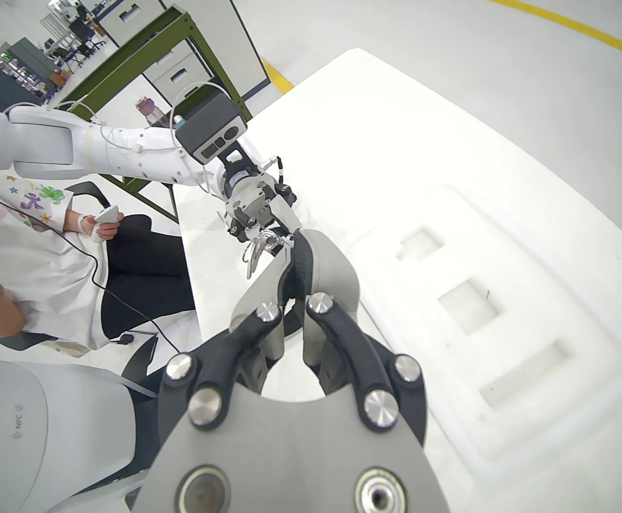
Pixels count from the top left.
Distance of the green metal cabinet seen at (x=144, y=56) from the lens, in millimeters? A rough figure will do. Reply in plain English.
Roughly 721 millimeters.
Which one's nearer, the point at (x=151, y=205) or the point at (x=291, y=337)? Reply in plain English.
Closer: the point at (x=291, y=337)
Estimate depth: the point at (x=490, y=114). Report lengths in millimeters. A rough figure will do. Reply in plain English.
About 1017 millimeters.
how far away is the point at (x=287, y=79) from the camera in this shot
Report lengths in millimeters. A rough figure will do. Reply in plain English.
Approximately 1746 millimeters.
Give the depth of the point at (x=214, y=12) relative to the camera. Report lengths in millimeters. A rough figure will do. Reply in plain English.
About 1388 millimeters.
Is the point at (x=512, y=401) farther from the camera than the point at (x=511, y=181), or is it the other way around? Reply in plain English.
The point at (x=511, y=181) sits farther back.
